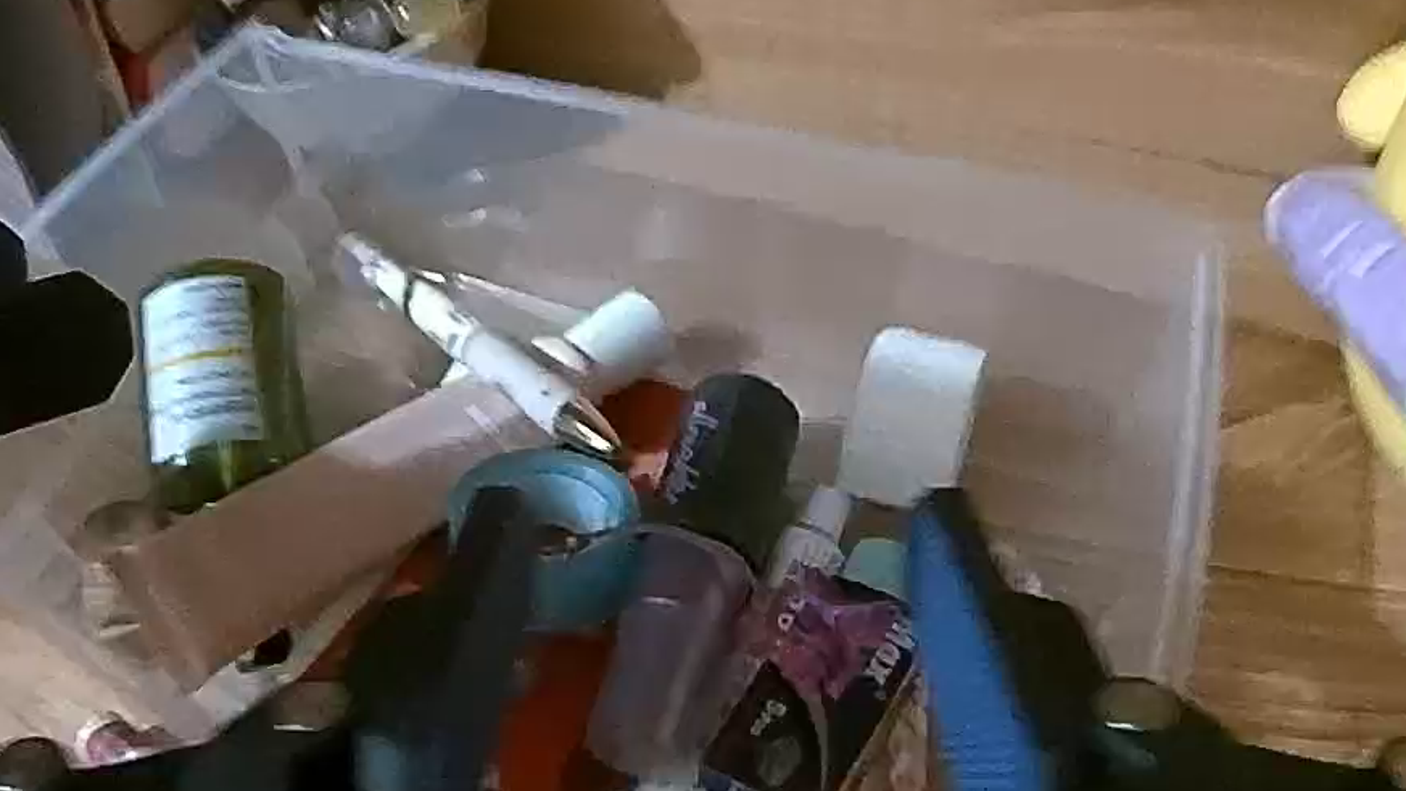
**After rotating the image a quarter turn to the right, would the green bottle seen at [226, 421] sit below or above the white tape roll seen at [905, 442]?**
above

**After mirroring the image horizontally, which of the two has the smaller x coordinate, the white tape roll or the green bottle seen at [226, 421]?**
the white tape roll

